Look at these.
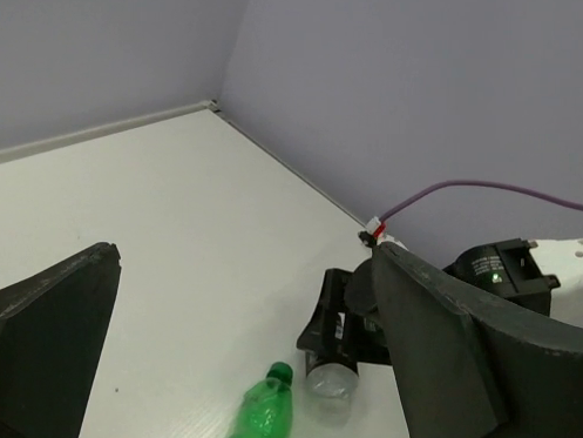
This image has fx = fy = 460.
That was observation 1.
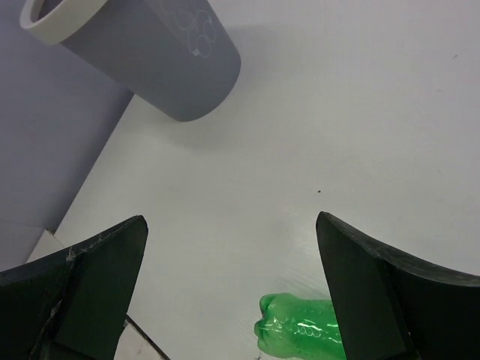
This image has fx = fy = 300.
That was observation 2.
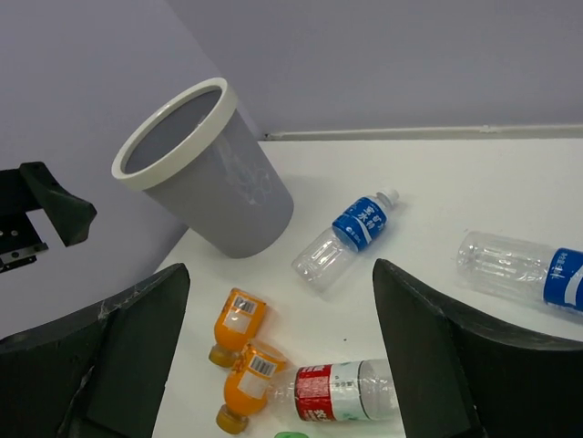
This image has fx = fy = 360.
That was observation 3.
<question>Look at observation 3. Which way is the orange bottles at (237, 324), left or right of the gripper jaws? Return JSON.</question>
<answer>{"value": "left"}</answer>
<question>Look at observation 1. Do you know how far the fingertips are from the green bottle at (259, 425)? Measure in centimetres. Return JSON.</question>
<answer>{"value_cm": 38.6}</answer>
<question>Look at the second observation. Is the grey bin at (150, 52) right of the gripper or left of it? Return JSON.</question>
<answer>{"value": "left"}</answer>
